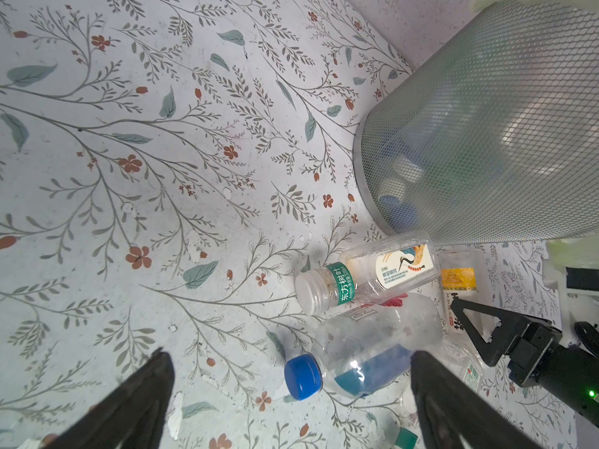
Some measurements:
Prompt: Point x=43, y=430 is how far from the camera? Give it in inches.
Response: 6 in.

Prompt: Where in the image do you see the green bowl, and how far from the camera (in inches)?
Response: Can't see any green bowl.

Prompt: what is distance of the blue-capped bottle at x=365, y=350 to the camera
Give it in inches.
Response: 9 in.

Prompt: Report the depth value at point x=451, y=176. Give it in inches.
Response: 10 in.

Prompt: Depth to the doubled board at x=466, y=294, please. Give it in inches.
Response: No doubled board in view.

